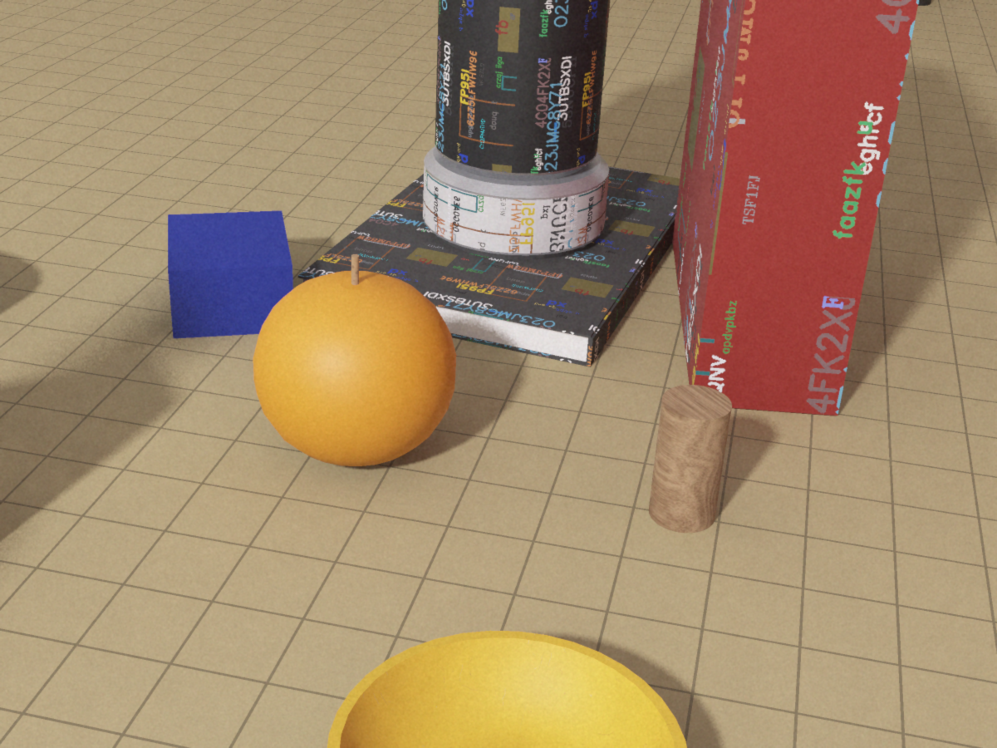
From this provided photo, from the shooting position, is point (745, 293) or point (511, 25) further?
point (511, 25)

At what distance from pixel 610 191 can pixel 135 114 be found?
0.980ft

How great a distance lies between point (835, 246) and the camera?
0.485 m

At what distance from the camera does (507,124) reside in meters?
0.572

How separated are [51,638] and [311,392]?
0.109 metres

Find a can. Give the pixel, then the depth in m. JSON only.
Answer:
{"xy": [514, 210], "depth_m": 0.584}

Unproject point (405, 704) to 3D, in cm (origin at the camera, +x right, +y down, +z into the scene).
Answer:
(-2.4, 8.6, 35.1)

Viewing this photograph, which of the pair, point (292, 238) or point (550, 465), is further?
point (292, 238)

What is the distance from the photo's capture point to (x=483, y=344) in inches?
21.95

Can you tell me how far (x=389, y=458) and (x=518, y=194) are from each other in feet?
0.552

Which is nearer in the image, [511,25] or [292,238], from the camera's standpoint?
[511,25]

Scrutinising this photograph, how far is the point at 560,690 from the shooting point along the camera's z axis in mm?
360

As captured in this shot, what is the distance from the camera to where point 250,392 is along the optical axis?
514 mm

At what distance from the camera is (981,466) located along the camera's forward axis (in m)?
0.492

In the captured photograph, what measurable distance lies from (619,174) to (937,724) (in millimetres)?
389

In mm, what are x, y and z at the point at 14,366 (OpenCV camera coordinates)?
(-188, -3, 524)

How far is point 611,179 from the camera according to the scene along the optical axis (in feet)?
2.275

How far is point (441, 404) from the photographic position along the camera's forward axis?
0.457 meters
